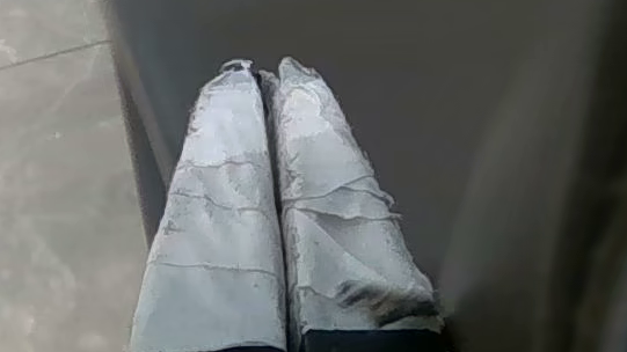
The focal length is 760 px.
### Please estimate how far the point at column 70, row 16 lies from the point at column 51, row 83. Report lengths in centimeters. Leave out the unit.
16

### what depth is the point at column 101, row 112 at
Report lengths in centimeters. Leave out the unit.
107

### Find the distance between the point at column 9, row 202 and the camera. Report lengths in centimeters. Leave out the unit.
96

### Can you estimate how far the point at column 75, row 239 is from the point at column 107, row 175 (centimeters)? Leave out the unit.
11

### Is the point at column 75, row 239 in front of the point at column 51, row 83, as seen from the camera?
Yes

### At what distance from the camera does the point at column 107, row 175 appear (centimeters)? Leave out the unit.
100

